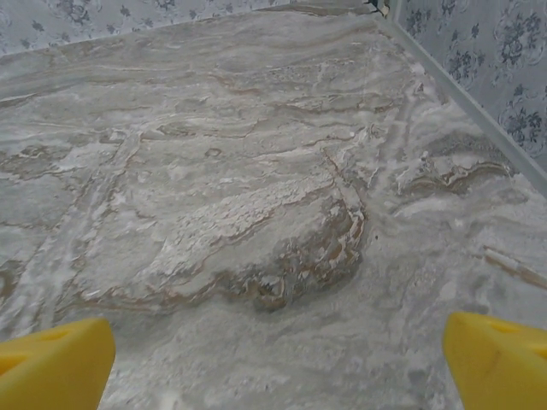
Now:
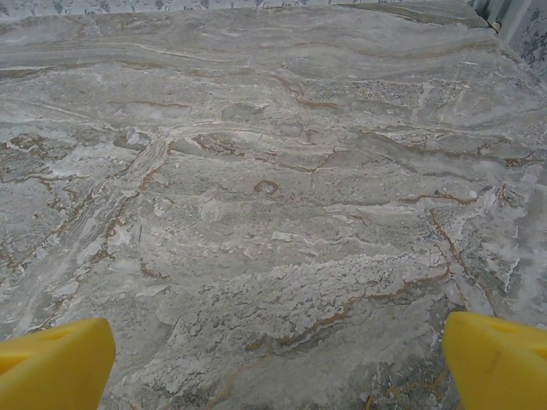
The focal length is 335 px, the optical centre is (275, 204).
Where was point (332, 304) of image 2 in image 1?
[261, 212]
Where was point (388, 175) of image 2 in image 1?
[295, 131]
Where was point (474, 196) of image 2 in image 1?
[353, 134]
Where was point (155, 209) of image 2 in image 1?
[138, 179]
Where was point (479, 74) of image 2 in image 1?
[362, 51]
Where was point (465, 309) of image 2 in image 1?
[343, 201]
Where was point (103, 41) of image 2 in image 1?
[72, 67]
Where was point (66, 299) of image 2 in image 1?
[91, 240]
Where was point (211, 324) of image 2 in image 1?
[187, 236]
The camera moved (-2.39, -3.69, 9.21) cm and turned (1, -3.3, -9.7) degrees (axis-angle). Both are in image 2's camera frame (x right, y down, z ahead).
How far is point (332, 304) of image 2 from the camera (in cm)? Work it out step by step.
In image 1: (261, 212)
Lens distortion: small
With the camera's turn undone = (261, 212) rotated by (-1, 3.3, 9.7) degrees = (279, 217)
Disparity in y = 217 - 304 = -87 px
Pixels from centre = 217 - 204 = 13 px
Depth = (focal length * move down - pixels from centre * move ahead) / disparity = (335 * (-3.69) - 13 * 9.21) / (-87) = (-1236.15 - 119.73) / (-87) = -1355.88 / (-87) = 15.6 cm
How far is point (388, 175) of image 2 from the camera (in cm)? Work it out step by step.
In image 1: (295, 131)
Lens distortion: small
With the camera's turn undone = (295, 131) rotated by (-1, 3.3, 9.7) degrees = (326, 143)
Disparity in x = 326 - 388 = -62 px
Pixels from centre = 326 - 275 = 51 px
Depth = (focal length * move right - pixels from centre * move ahead) / disparity = (335 * (-2.39) - 51 * 9.21) / (-62) = (-800.65 - 469.71) / (-62) = -1270.36 / (-62) = 20.5 cm
